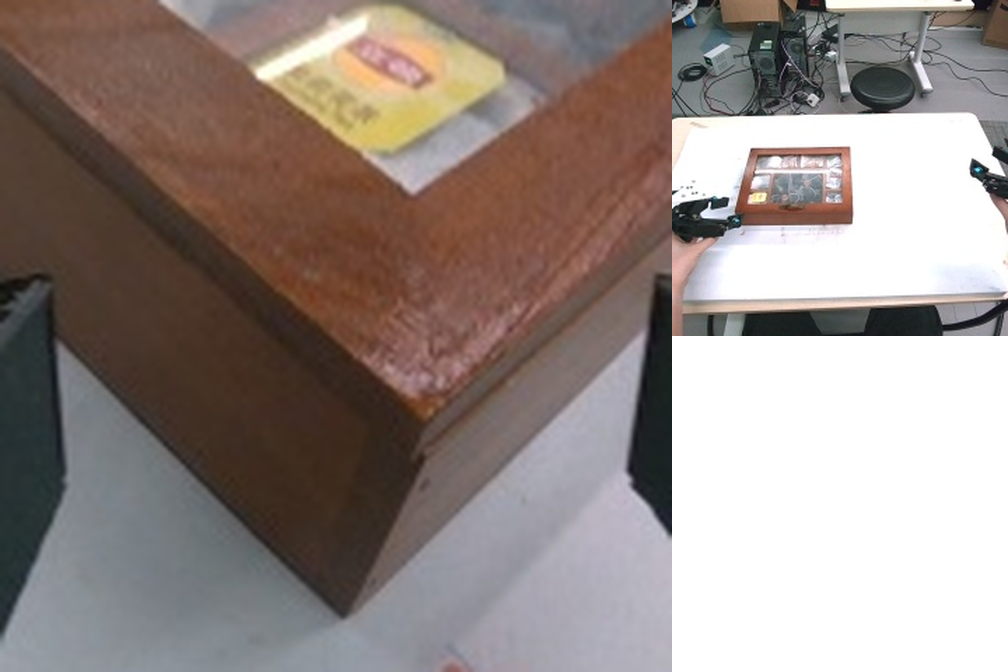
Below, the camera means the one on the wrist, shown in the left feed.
Query: Can you tell me whether the yellow tea bag near column 391, row 68 or the box near column 214, row 245 is closer to the camera?
1: the box 2: the yellow tea bag
Result: 1
Query: How far into the scene is the surface at column 275, row 24, counting from the camera?
1: 229 millimetres 2: 149 millimetres
Result: 2
Query: Depth reading at the surface at column 496, row 660?
1: 147 millimetres 2: 243 millimetres
Result: 1
Query: please estimate depth for the surface at column 528, row 15
1: 258 millimetres 2: 413 millimetres 3: 161 millimetres
Result: 3
Query: How much greater is the camera distance to the surface at column 73, row 439 than to the surface at column 325, row 368?
1: 47 millimetres 2: 89 millimetres 3: 25 millimetres
Result: 1
Query: How far into the scene is the surface at column 11, row 2, counting from the camera?
1: 74 millimetres 2: 221 millimetres 3: 128 millimetres
Result: 3
Query: what depth is the surface at column 249, row 298 at
1: 54 millimetres 2: 37 millimetres 3: 112 millimetres 4: 77 millimetres
Result: 3
Query: Work out how far the box near column 214, row 245 is from the yellow tea bag near column 391, row 68.
1: 390 millimetres 2: 51 millimetres 3: 101 millimetres 4: 198 millimetres
Result: 2
